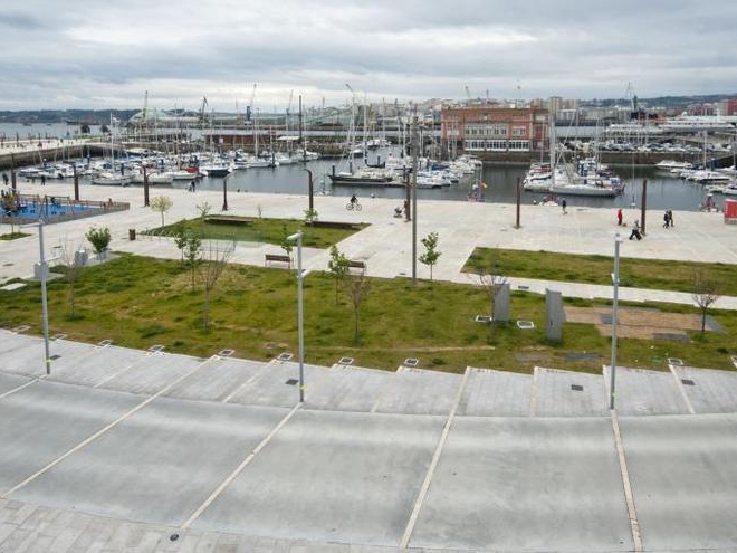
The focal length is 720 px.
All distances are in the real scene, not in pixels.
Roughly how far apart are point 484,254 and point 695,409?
62.7 ft

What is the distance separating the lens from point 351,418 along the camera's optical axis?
1577 centimetres

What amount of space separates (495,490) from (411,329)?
10.1 m

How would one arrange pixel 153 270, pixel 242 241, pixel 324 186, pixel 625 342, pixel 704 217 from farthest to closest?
1. pixel 324 186
2. pixel 704 217
3. pixel 242 241
4. pixel 153 270
5. pixel 625 342

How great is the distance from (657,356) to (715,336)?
3.10m

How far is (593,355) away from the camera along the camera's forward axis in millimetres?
20013

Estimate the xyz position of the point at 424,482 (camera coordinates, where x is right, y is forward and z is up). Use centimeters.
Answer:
(102, 1304, -374)

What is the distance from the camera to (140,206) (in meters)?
52.9

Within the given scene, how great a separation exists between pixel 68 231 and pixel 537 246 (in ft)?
87.8

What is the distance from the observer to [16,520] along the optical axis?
11.8 m

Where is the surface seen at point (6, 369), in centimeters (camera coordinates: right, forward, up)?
(-967, 1887, -247)

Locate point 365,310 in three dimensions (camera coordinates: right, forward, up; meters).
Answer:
(-0.10, 24.82, -1.16)

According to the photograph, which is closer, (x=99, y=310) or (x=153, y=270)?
(x=99, y=310)

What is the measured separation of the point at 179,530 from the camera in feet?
38.0

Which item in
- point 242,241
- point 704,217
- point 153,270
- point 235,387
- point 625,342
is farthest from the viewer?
point 704,217

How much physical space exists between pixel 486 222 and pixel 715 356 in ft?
84.3

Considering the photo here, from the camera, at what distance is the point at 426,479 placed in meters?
13.1

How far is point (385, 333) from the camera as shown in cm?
2210

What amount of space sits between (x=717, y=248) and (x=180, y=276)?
26.5 metres

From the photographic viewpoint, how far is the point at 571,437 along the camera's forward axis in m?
14.9

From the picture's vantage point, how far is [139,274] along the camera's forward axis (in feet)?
100

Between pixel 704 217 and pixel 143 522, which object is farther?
pixel 704 217
